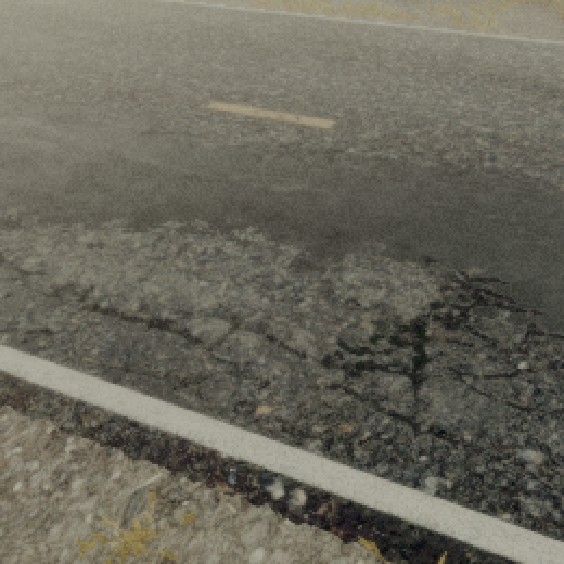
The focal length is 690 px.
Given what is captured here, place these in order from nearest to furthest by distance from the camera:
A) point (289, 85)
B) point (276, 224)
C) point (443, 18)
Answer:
point (276, 224)
point (289, 85)
point (443, 18)

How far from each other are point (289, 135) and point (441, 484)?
413cm

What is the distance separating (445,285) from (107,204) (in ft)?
10.0

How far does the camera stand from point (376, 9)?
34.6 ft

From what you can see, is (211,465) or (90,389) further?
(90,389)

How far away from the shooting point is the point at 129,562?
3.82 meters

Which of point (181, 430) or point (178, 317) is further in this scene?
point (178, 317)

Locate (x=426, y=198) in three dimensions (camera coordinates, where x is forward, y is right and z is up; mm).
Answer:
(5690, 1233, 717)

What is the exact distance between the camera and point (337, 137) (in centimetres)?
672

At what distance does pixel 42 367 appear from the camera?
4.84 meters

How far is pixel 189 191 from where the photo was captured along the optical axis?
6.23 meters

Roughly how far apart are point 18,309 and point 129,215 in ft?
3.90

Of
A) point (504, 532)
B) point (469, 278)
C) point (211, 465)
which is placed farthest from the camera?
point (469, 278)

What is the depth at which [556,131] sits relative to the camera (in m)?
6.39

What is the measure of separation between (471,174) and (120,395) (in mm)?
3380

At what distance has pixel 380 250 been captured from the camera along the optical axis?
5228mm

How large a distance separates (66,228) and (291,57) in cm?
405

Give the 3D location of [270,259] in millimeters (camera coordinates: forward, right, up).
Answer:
(5339, -56, 196)

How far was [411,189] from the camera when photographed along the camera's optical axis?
5.83 metres

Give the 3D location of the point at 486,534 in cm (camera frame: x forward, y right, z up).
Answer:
(344, 103, -123)

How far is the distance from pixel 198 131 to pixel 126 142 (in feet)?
2.28

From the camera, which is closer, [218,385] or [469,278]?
[218,385]

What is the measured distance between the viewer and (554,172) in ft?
18.9
